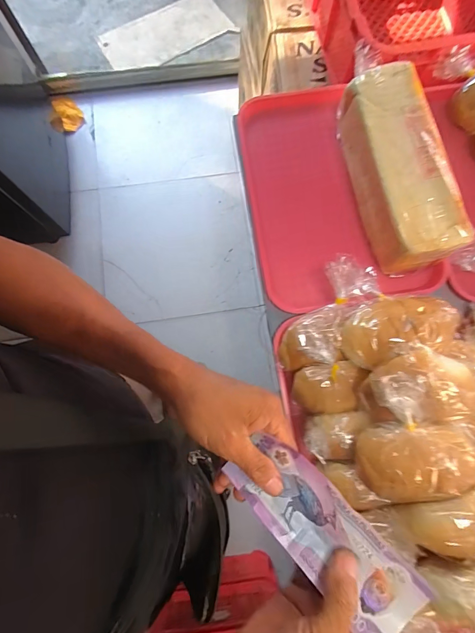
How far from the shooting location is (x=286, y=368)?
0.53 meters

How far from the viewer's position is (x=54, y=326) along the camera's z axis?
30.5 cm

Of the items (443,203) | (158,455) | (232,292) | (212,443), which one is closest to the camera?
(212,443)

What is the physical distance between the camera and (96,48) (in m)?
1.60

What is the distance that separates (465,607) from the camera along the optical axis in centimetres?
35.2

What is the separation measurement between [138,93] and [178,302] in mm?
976

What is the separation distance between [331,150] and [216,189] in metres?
0.85

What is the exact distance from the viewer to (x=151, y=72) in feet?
4.66

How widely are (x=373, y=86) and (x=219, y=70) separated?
1.24m

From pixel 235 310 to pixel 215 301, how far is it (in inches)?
3.42

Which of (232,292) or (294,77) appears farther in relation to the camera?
(232,292)

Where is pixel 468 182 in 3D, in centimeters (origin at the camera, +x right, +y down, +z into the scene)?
(43.0, -25.1, 62.7)

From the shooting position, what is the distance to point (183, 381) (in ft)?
0.92

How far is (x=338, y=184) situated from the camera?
63.1cm

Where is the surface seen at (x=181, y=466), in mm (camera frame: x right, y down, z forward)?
(-60, 161, 367)

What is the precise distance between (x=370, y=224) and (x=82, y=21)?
6.444 feet

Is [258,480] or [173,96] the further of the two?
[173,96]

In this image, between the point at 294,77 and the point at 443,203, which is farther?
the point at 294,77

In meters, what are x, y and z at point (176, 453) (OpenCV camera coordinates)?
(-0.066, 0.146, 0.366)

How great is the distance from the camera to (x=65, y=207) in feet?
4.57

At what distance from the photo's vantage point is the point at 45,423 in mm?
232

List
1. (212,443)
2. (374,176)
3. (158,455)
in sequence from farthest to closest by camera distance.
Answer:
(374,176)
(158,455)
(212,443)

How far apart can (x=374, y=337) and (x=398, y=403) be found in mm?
96
